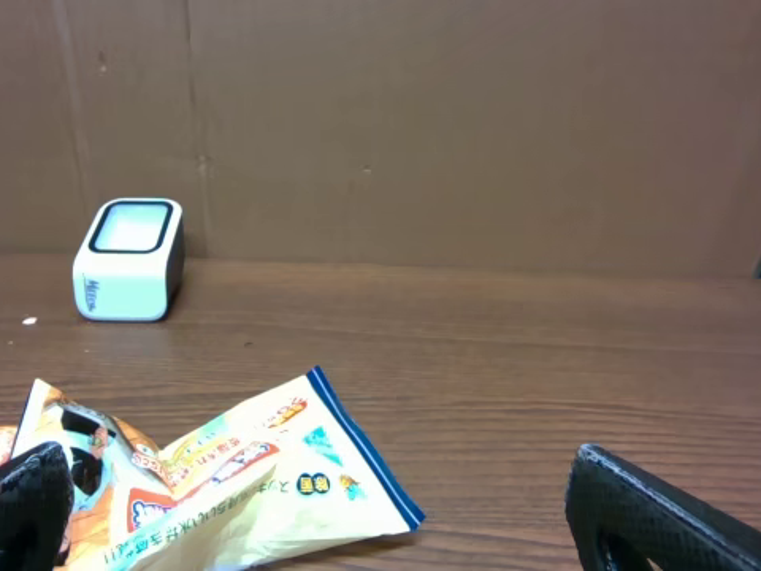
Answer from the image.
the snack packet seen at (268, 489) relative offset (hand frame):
Left by 3 cm; down by 14 cm; forward by 13 cm
